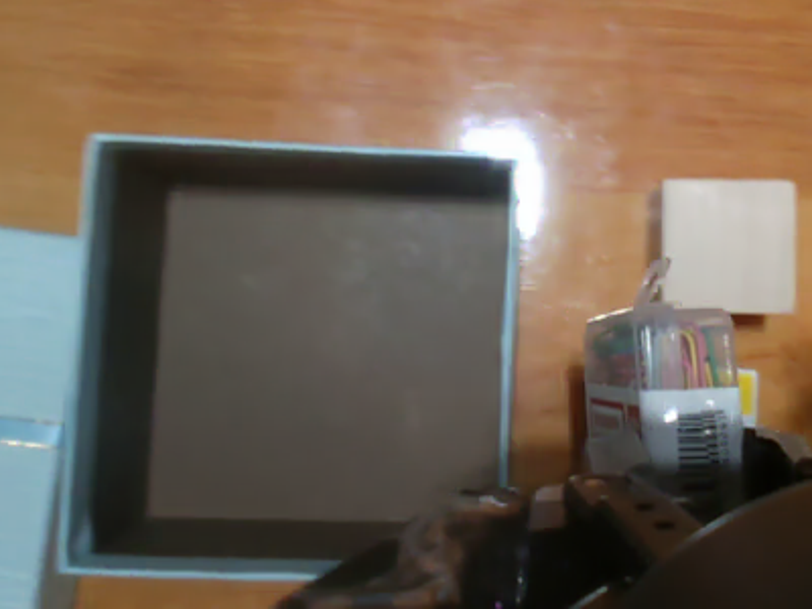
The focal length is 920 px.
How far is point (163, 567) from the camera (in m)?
0.306
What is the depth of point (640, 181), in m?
0.388
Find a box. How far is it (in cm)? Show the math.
Position in the image: (291, 407)
Edge pixels: (79, 353), (509, 375)
Span in pixels = sqrt((509 - 79)^2 + (375 - 353)^2) = 431 px
Actual span ≈ 15.9 cm
Distance from the camera = focal length * actual span / span in pixels = 920 * 15.9 / 431 = 33.9 cm
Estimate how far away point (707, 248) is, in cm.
33.7
